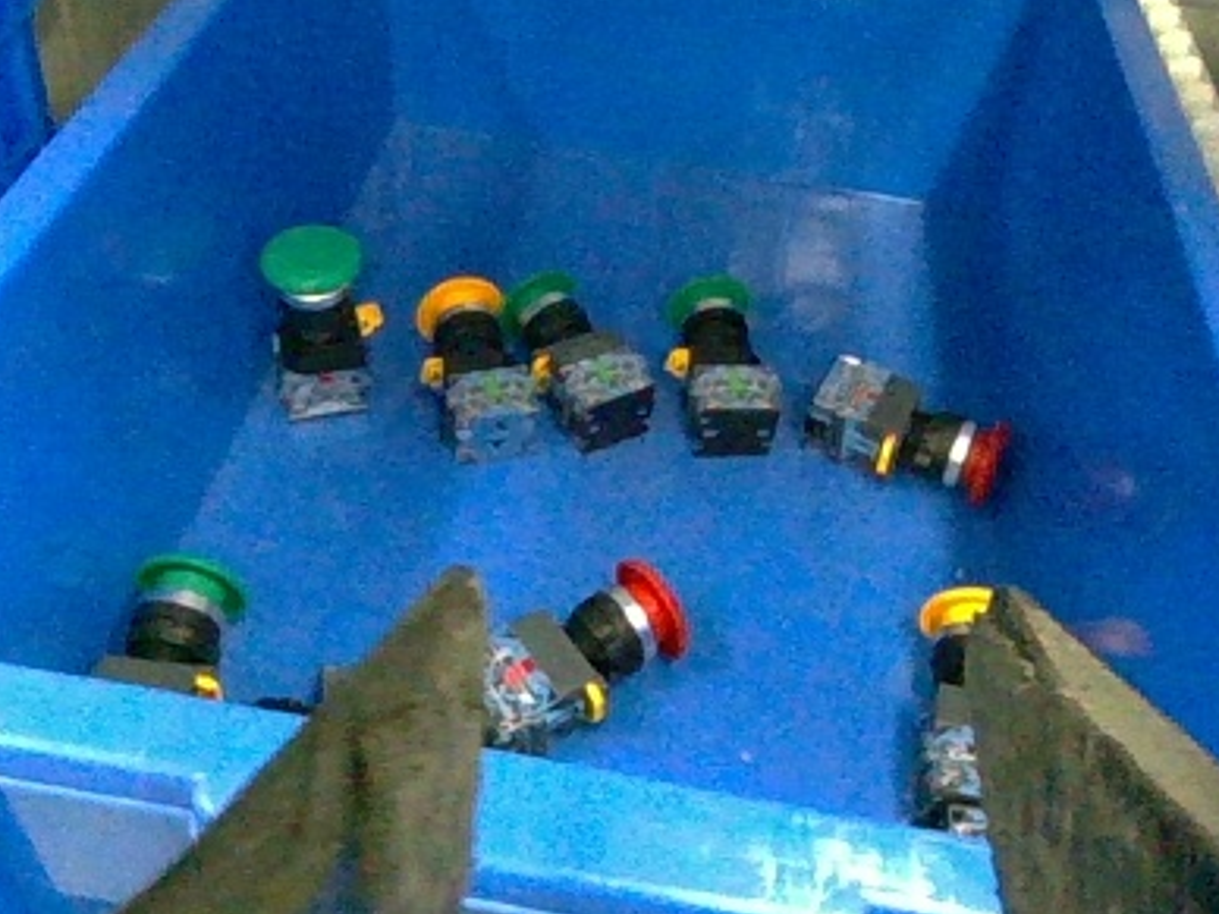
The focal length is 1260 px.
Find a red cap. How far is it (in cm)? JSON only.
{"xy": [642, 579], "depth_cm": 44.2}
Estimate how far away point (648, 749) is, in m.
0.41
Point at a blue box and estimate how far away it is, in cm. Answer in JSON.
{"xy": [488, 45], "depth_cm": 67.1}
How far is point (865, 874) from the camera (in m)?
0.21
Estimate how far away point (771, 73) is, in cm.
66.1
